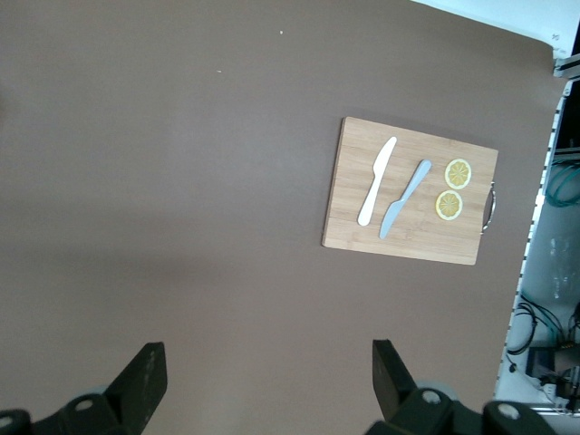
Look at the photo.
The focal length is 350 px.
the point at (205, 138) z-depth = 59 cm
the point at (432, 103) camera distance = 67 cm
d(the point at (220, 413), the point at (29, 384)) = 32 cm
